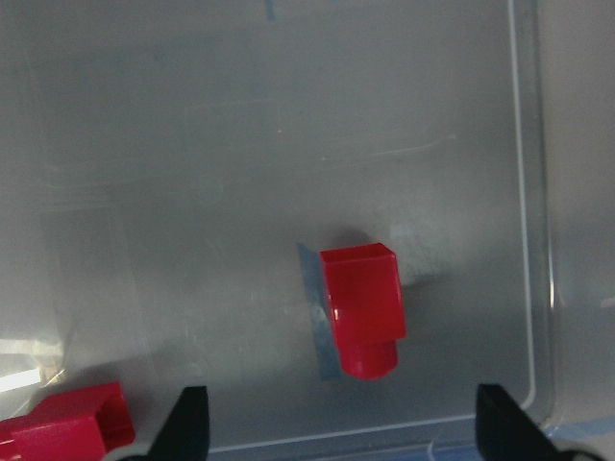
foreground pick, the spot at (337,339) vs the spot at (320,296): The spot at (337,339).
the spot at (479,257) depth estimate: 22.0cm.
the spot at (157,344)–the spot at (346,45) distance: 16.9cm.
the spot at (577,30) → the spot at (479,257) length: 11.7cm.
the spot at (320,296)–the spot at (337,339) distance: 3.5cm.
